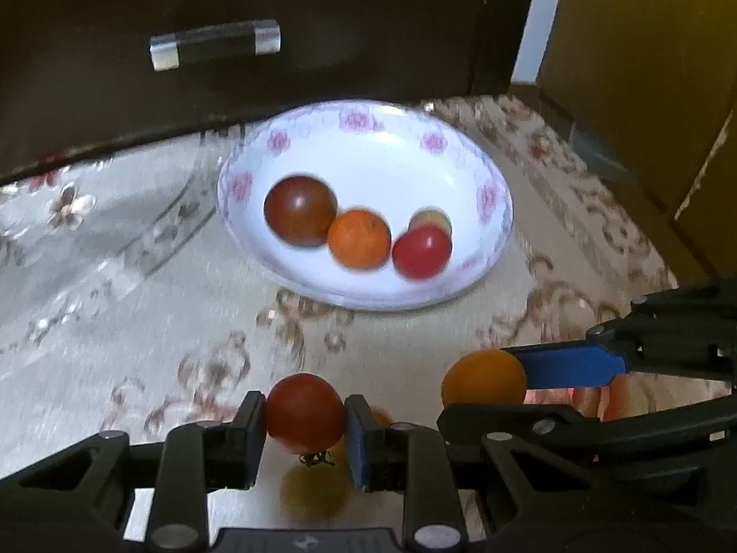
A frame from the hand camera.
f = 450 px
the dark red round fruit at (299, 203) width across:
39 mm.
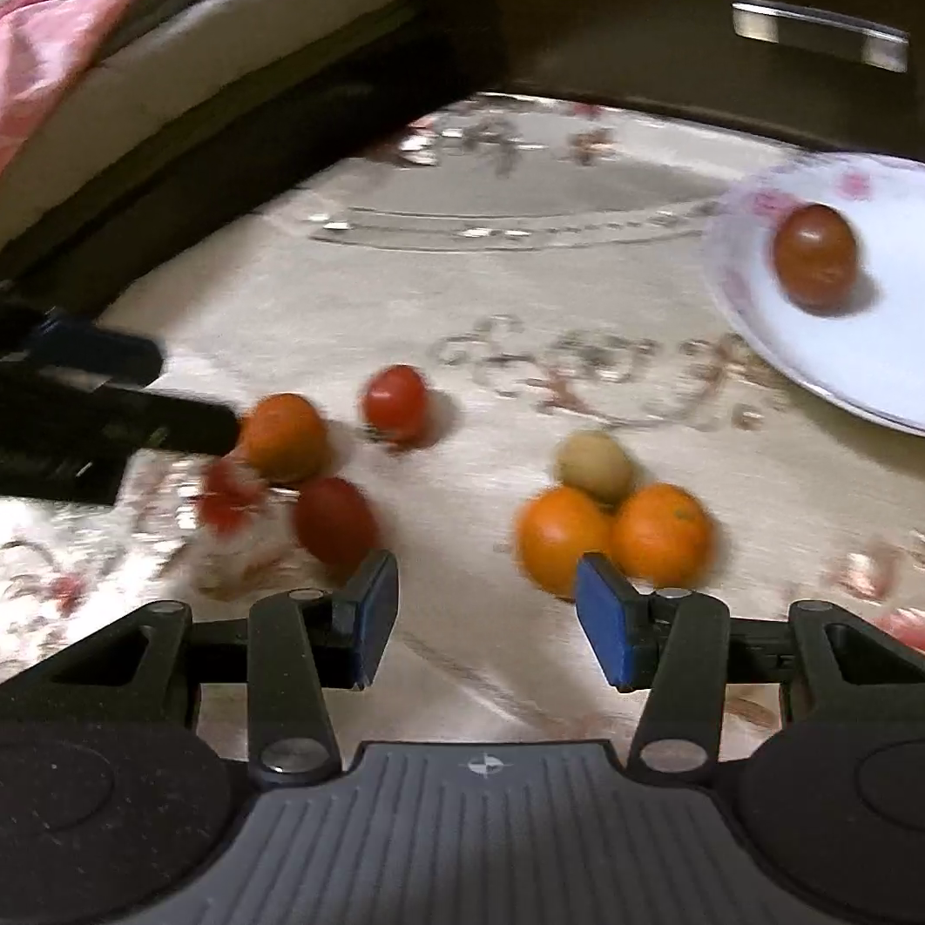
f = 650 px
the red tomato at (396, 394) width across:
25 mm.
